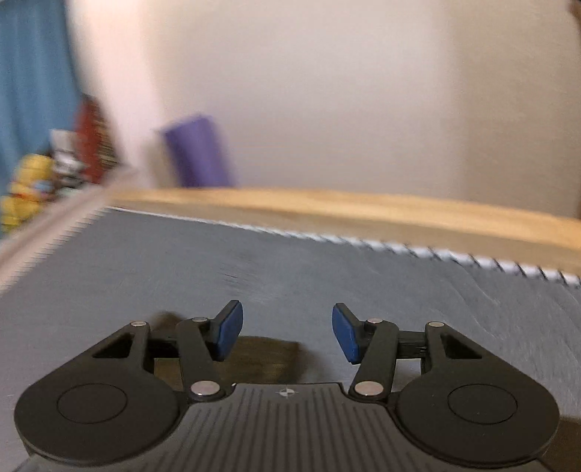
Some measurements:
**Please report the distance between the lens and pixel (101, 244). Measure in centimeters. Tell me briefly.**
From the lens, pixel (101, 244) is about 64.0 cm away.

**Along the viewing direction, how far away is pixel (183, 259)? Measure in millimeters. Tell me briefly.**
Relative to the camera, pixel (183, 259) sits at a depth of 438 mm.

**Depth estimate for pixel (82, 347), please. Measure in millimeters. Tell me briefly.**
From the lens, pixel (82, 347) is about 288 mm away.

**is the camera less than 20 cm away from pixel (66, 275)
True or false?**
False.

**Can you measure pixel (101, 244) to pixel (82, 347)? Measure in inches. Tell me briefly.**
The real-world distance between pixel (101, 244) and pixel (82, 347) is approximately 17.3 in.

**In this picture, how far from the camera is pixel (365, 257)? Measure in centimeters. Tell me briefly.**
Pixel (365, 257) sits 33.8 cm from the camera.

